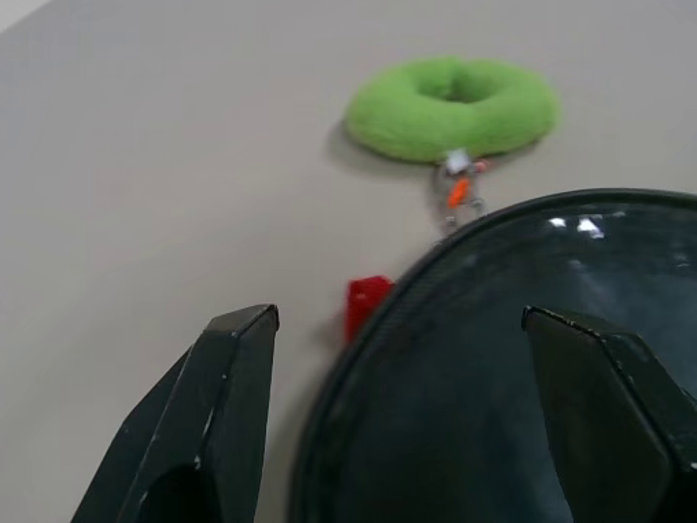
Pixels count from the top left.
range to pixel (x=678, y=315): 6.2 inches
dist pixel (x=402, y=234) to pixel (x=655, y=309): 3.3 inches
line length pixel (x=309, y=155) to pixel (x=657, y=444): 7.5 inches
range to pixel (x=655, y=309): 6.3 inches
